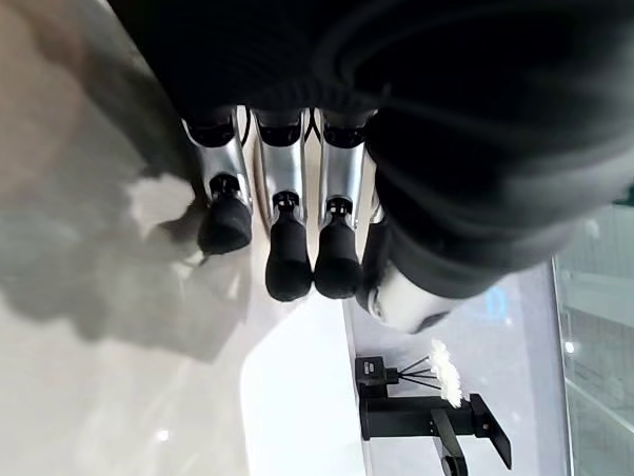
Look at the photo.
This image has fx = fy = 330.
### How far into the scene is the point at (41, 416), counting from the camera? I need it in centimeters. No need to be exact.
About 7 centimeters.

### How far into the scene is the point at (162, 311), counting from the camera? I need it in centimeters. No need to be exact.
About 12 centimeters.

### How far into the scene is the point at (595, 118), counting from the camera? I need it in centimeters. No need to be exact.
About 4 centimeters.

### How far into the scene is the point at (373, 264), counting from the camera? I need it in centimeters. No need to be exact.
About 12 centimeters.

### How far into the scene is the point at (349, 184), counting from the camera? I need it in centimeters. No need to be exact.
About 14 centimeters.

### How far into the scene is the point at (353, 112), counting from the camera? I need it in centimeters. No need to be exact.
About 7 centimeters.

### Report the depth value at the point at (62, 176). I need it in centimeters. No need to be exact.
About 9 centimeters.

